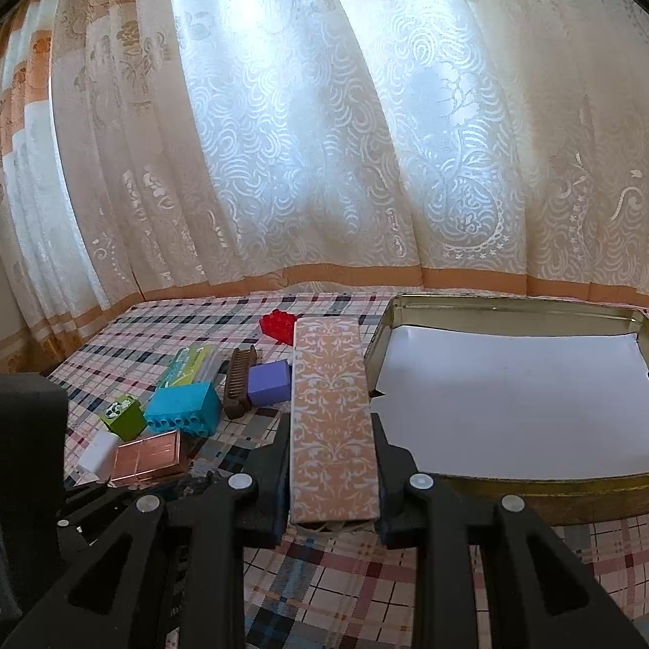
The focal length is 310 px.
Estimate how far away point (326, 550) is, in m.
0.150
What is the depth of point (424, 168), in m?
0.312
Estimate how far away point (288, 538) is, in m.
0.160
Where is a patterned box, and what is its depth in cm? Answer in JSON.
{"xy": [333, 453], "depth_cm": 8.6}
